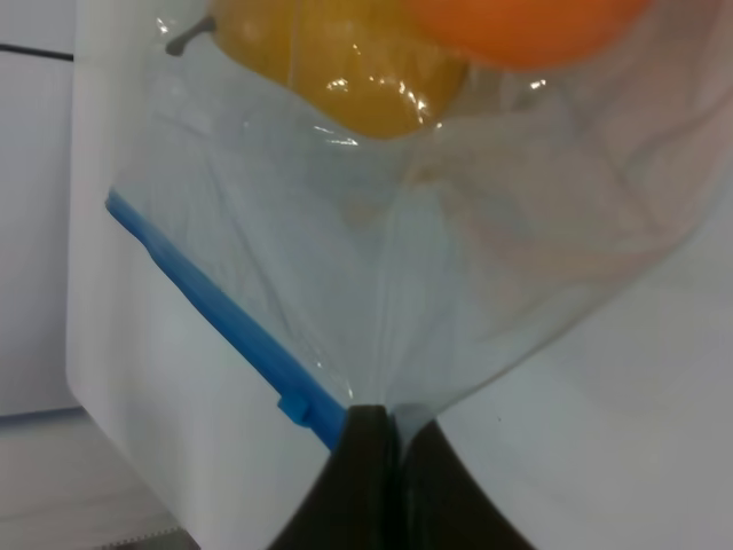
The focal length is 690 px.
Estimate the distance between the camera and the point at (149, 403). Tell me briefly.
Maybe 50.6 centimeters.
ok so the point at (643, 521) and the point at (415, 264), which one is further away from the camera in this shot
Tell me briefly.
That would be the point at (415, 264).
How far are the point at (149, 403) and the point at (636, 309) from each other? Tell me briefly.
Close to 38.5 centimeters.
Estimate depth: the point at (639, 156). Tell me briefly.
Roughly 21.2 centimeters.
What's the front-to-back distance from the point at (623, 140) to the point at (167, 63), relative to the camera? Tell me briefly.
Depth difference is 25.5 centimeters.
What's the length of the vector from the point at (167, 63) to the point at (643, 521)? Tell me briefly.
My estimate is 40.2 centimeters.
